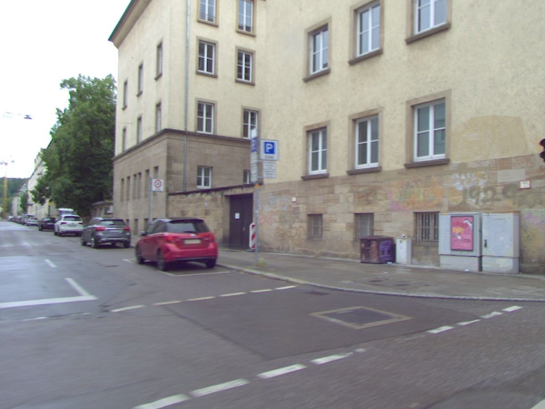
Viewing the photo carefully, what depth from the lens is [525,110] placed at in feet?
37.7

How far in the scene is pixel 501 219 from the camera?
11454mm

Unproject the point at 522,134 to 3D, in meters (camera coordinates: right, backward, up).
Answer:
(6.22, -11.52, 1.69)

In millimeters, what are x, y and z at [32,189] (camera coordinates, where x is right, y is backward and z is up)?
(-33356, -63741, 2048)

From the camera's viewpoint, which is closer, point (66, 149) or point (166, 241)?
point (166, 241)

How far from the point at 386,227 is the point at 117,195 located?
98.2ft

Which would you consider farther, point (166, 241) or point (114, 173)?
point (114, 173)

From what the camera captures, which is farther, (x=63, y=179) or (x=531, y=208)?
(x=63, y=179)

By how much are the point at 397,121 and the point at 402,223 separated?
312 centimetres

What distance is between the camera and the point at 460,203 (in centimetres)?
1269

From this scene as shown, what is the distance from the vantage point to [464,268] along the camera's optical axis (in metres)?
12.2

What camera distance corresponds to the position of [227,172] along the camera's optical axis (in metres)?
30.2

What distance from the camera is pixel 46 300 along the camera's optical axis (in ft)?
26.9

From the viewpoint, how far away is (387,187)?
14790mm

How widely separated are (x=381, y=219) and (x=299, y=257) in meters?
2.97

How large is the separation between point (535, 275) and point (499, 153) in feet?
12.0

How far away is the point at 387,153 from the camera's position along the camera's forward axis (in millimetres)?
14825

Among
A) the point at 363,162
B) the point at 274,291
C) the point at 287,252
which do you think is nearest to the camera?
the point at 274,291

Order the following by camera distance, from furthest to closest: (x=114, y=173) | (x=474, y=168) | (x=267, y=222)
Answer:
(x=114, y=173), (x=267, y=222), (x=474, y=168)

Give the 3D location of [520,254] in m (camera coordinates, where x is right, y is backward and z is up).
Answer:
(6.07, -11.25, -1.17)

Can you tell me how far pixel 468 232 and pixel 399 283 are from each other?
3.79m

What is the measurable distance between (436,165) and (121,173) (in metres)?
30.4

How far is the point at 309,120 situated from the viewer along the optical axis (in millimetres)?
18028
